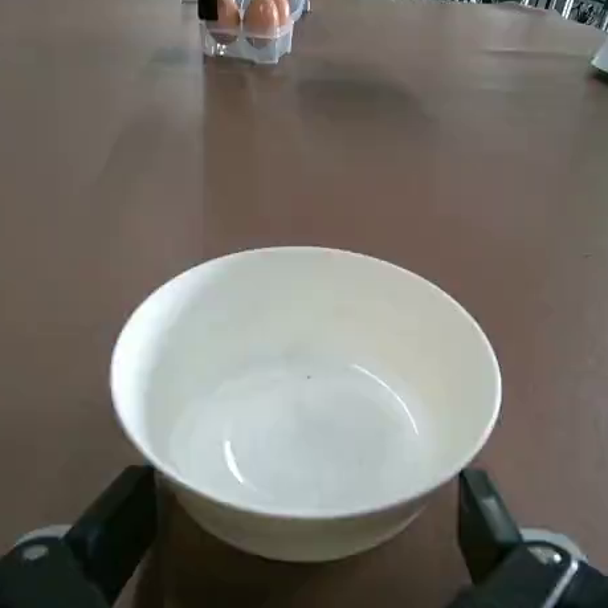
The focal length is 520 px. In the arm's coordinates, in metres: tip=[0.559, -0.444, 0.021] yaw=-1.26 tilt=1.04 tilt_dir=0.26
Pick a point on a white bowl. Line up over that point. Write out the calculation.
White bowl: at (309, 395)
Where the gripper would land: (306, 509)
Offset right in the image ≈ -0.001 m
Offset up in the image ≈ 0.048 m
Image right, in the arm's axes = (cos(yaw), sin(yaw)) = (cos(-1.26), sin(-1.26)) = (0.306, -0.952)
Image up, in the arm's axes = (-sin(yaw), cos(yaw)) = (0.952, 0.306)
Move = offset right × image right + offset up × image up = -0.001 × (0.306, -0.952) + 0.048 × (0.952, 0.306) = (0.045, 0.016) m
Goal = tip + move = (0.559, -0.444) + (0.045, 0.016) = (0.604, -0.428) m
Distance to move = √(0.045² + 0.016²) = 0.048 m
Lined up already (within 0.02 m)? 0.048 ≥ 0.02, so no
